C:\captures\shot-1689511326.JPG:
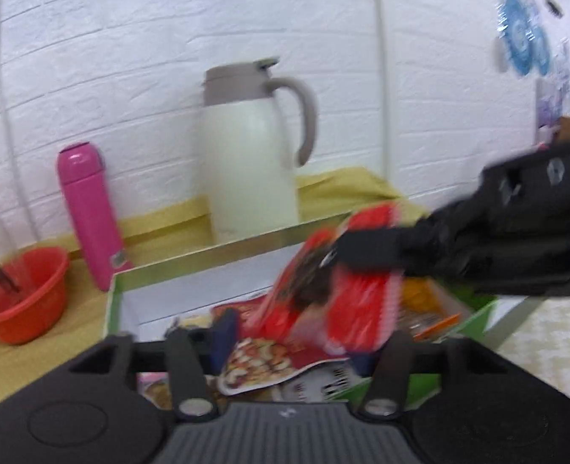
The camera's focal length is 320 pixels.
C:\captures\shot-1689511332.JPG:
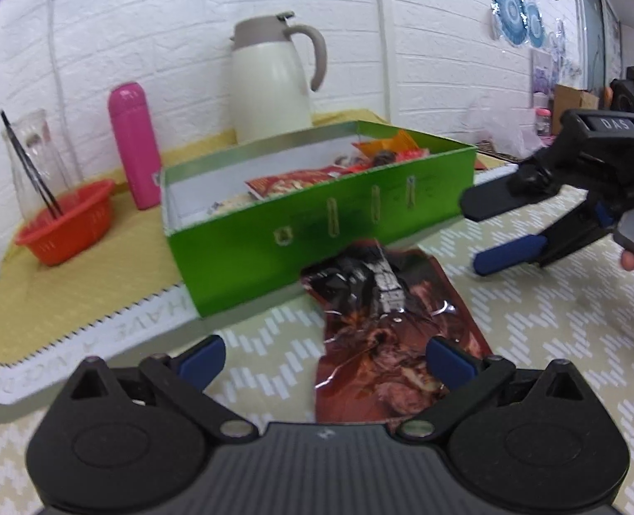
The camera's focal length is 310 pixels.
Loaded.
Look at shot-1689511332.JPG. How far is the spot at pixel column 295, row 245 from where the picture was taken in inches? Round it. 8
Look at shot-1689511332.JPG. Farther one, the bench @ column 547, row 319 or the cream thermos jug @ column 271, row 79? cream thermos jug
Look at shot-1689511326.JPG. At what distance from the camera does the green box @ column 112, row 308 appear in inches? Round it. 10
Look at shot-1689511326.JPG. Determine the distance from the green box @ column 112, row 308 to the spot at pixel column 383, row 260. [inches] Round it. 9
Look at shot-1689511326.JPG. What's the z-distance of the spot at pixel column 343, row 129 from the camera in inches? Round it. 22
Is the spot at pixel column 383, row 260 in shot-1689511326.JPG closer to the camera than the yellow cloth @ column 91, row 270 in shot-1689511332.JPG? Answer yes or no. Yes.
